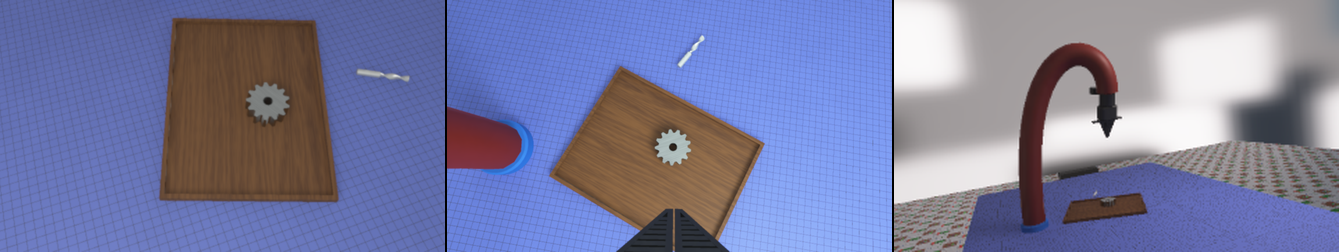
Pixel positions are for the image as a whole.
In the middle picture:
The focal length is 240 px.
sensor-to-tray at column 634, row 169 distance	40.5 centimeters
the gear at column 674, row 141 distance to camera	39.5 centimeters
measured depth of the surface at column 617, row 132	41.7 centimeters
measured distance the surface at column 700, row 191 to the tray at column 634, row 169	11.5 centimeters
